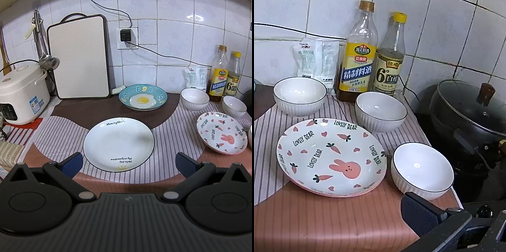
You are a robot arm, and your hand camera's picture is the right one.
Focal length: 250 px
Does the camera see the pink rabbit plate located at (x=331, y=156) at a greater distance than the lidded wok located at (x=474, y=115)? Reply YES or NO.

NO.

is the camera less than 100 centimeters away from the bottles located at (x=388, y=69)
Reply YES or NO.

YES.

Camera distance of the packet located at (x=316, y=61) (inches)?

23.7 inches, roughly.

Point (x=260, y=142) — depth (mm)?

Close to 447 millimeters.

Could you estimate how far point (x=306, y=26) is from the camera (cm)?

57.1 centimeters from the camera.

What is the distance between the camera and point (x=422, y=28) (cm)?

Its depth is about 65.1 centimeters.

